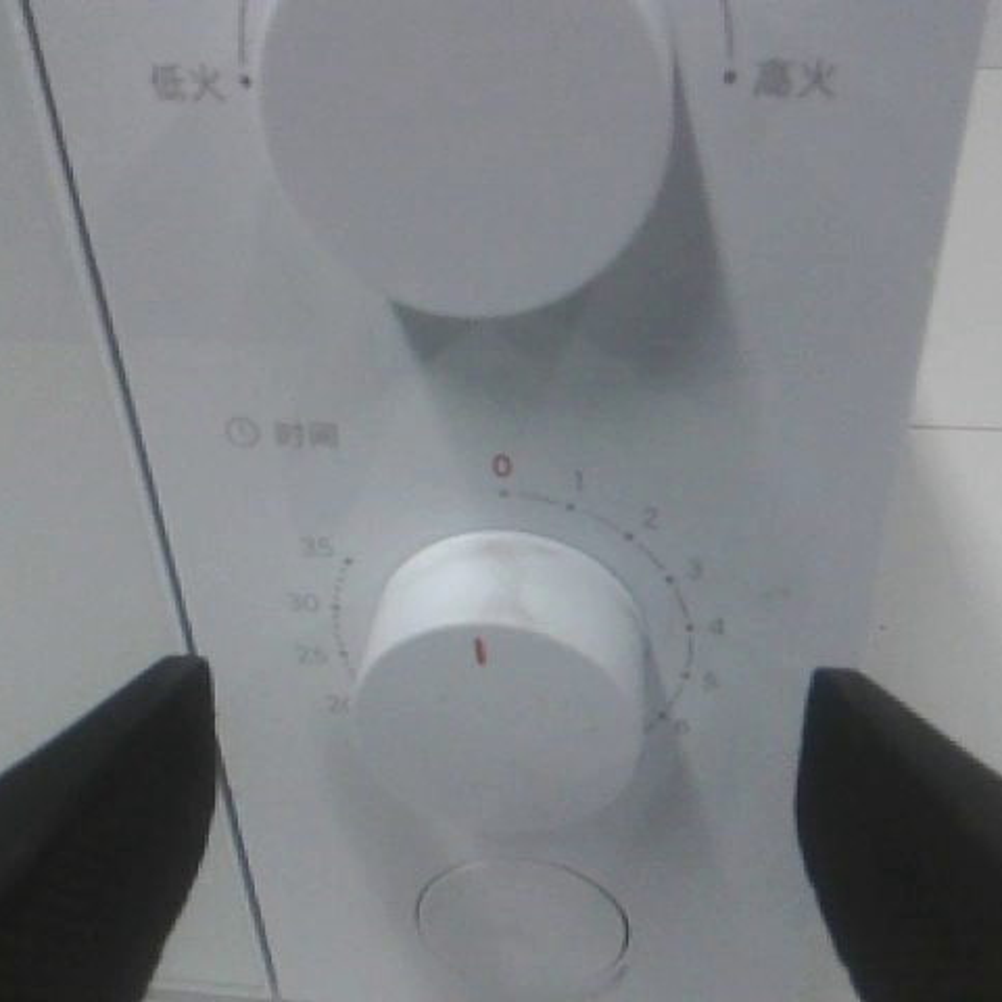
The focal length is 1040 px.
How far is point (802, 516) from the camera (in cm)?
12.4
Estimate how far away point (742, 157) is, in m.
0.101
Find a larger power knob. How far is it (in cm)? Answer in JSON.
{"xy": [466, 124], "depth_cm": 8.7}
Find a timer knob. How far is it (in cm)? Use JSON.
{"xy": [502, 677], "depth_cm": 12.1}
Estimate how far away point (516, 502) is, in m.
0.125
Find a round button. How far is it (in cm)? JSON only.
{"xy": [520, 919], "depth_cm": 16.9}
